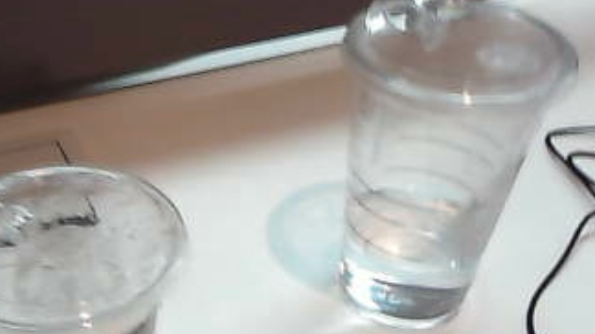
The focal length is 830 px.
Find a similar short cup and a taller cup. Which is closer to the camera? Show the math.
Similar short cup: pixel (54, 259), depth ≈ 30.0 cm
Taller cup: pixel (458, 74), depth ≈ 33.5 cm
Comparison: 30.0 < 33.5
Answer: similar short cup
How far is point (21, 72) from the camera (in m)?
0.550
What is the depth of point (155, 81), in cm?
61.0
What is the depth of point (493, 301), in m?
0.436
